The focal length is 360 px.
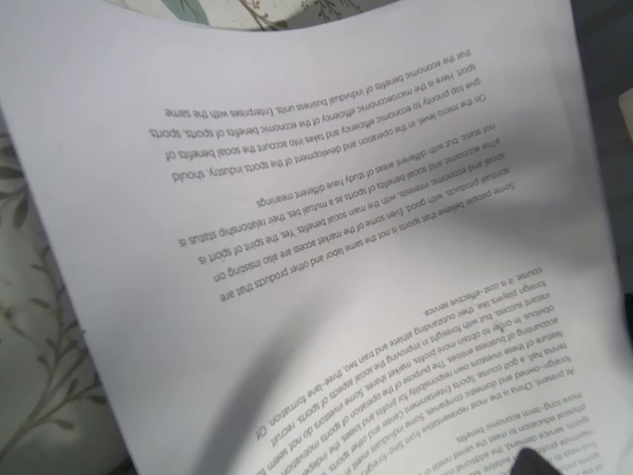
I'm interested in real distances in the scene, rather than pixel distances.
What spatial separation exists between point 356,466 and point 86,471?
0.091 metres

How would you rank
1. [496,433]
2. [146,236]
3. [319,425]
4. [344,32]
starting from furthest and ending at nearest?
[344,32]
[496,433]
[319,425]
[146,236]

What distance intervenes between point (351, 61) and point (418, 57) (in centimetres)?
3.1

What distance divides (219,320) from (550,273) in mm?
147

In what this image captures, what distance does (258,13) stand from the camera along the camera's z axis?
0.157m

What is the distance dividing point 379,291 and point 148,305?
88mm

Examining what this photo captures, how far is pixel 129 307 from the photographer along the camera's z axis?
0.100 m

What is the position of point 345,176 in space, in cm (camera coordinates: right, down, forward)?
(1.3, -2.4, 15.7)

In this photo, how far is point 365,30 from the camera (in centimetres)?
17.0

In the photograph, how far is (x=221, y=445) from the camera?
0.350 ft

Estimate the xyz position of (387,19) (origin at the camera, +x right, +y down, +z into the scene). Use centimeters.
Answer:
(3.3, -9.3, 17.1)

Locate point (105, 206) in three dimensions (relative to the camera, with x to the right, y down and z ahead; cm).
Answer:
(-5.7, -0.8, 10.2)

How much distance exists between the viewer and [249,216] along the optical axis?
0.427ft

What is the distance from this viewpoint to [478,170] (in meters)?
0.162

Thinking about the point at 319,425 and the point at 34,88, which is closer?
the point at 34,88

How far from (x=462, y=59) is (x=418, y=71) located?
0.070 ft

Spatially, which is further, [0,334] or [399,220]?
[399,220]

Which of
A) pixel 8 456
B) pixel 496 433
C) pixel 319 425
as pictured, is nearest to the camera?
pixel 8 456

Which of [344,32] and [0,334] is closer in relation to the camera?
[0,334]

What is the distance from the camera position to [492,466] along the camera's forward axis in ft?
0.488

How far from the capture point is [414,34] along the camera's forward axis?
0.172m

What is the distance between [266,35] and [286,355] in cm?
12.1

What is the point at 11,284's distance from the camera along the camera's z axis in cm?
8.7
